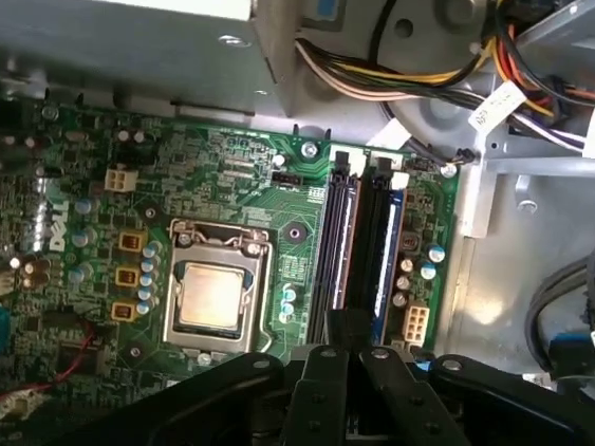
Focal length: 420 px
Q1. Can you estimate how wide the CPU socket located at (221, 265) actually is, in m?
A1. About 0.050 m, judging by the image.

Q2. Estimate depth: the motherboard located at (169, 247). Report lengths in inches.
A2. Its depth is about 8.4 in.

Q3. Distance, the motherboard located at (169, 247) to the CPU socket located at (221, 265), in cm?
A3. Around 2.8 cm, point to point.

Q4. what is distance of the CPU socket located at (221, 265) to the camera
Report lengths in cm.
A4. 21.3 cm, roughly.

